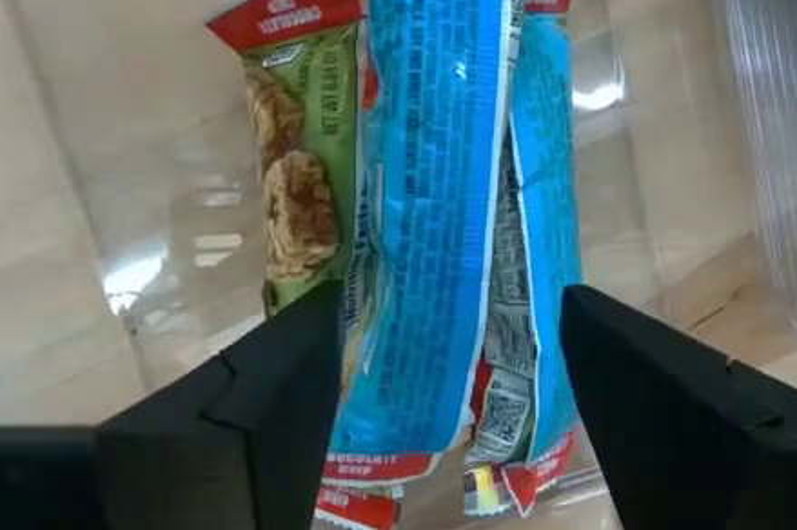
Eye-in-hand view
1. Counting the green-wrapped bar at (x=293, y=153) and the blue bar at (x=434, y=189), how many lie further right in the image than the blue bar at (x=434, y=189): one or none?
None
2. Packing a shelf left to right in the order shown in the photo, does the green-wrapped bar at (x=293, y=153) go in after or before the blue bar at (x=434, y=189)?
Before
